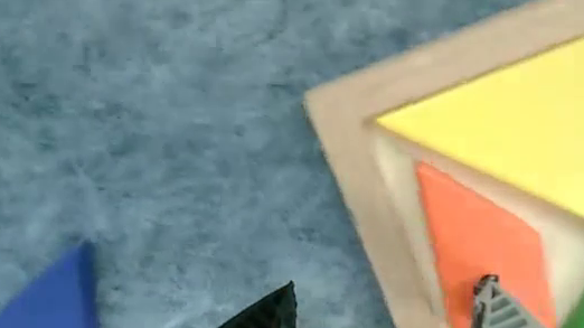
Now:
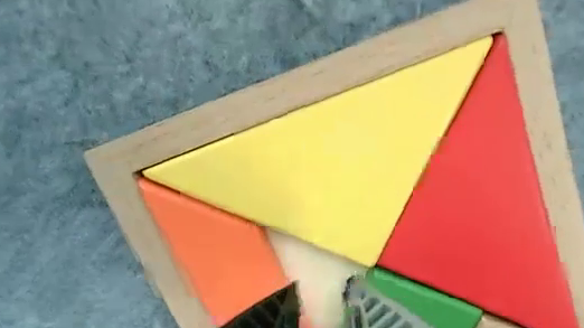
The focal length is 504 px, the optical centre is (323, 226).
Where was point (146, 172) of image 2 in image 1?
[379, 120]
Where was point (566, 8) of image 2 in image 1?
out of view
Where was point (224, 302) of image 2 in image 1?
[447, 282]
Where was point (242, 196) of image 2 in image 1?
[493, 153]
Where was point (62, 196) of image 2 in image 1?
[256, 153]
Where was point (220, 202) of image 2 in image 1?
[465, 160]
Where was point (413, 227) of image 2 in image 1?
out of view
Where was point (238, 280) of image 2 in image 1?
[470, 256]
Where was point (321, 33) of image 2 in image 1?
out of view
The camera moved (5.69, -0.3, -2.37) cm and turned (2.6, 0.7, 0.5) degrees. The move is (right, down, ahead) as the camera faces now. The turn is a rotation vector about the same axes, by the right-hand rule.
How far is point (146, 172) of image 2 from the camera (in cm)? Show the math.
Same point in image 1: (379, 120)
Lens distortion: small
Without the rotation = (379, 120) rotated by (-2.6, -0.7, -0.5) degrees = (372, 143)
Parallax in x = 372 − 146 = 226 px
Pixels from centre = 372 − 323 = 49 px
Depth = (focal length × move right − pixels from centre × move ahead) ÷ parallax = (504 × 5.69 − 49 × (-2.37)) ÷ 226 = (2867.76 − (-116.13)) ÷ 226 = 2983.89 ÷ 226 = 13.2 cm
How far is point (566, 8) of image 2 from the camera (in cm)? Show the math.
Same point in image 1: out of view, so can't triangulate
Depth ≈ 12.6 cm
